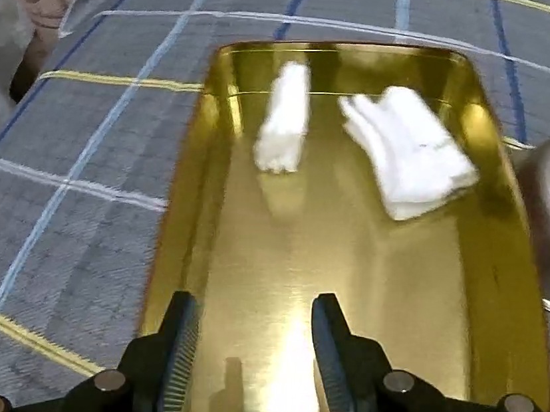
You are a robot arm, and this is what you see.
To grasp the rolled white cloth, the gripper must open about 1 in.
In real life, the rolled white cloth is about 3 in long.
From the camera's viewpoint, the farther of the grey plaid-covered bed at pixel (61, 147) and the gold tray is the grey plaid-covered bed.
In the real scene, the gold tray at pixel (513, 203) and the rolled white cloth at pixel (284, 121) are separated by 5 in, point to point.
